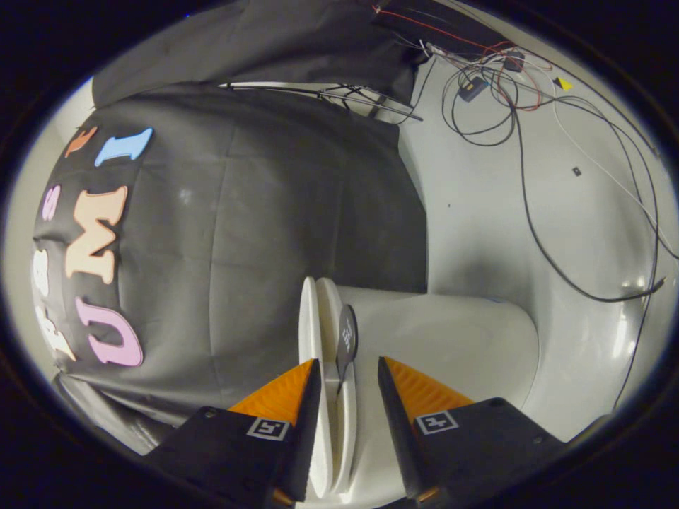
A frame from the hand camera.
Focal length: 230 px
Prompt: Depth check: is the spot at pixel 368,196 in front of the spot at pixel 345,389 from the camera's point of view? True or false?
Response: false

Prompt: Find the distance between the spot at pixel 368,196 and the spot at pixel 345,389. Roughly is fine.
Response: around 530 millimeters

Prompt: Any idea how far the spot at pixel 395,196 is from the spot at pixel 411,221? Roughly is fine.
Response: around 90 millimeters

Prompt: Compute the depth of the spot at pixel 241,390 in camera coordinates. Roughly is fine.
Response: around 507 millimeters

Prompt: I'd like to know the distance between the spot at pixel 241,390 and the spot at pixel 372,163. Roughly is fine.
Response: around 856 millimeters

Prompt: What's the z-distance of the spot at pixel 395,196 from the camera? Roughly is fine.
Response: around 583 millimeters

